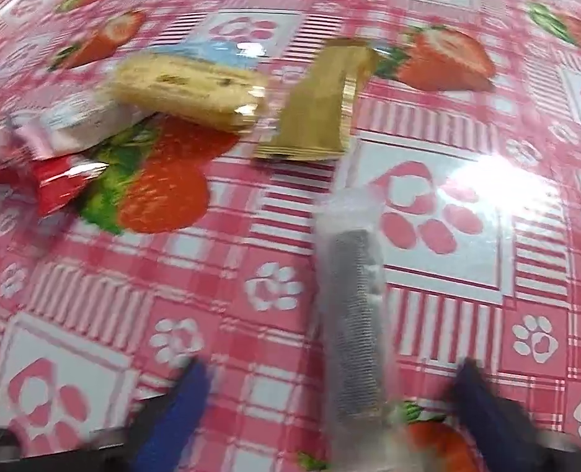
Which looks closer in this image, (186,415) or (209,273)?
(186,415)

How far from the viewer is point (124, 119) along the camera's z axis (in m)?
0.18

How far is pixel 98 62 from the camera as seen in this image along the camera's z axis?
0.23m

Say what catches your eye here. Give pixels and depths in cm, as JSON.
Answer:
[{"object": "dark bar", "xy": [356, 334], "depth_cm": 11.1}]

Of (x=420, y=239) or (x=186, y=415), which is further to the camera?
(x=420, y=239)

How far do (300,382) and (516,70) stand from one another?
21.9 centimetres

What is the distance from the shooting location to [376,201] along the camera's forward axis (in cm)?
14.5

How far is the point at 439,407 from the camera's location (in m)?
0.10

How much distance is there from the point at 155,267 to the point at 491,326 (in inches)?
4.91

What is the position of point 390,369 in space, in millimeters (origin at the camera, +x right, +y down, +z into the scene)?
(30, 40, 107)

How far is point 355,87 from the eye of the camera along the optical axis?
0.17 metres

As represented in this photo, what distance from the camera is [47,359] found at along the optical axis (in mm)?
124

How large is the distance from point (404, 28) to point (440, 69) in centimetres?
5.1

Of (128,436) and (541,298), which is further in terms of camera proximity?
(541,298)

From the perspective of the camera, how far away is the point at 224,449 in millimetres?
105

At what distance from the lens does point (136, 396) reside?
0.12m

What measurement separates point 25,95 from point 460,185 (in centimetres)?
30.1

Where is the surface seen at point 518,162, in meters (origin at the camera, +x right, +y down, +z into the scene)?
(0.104, -0.036, 0.153)
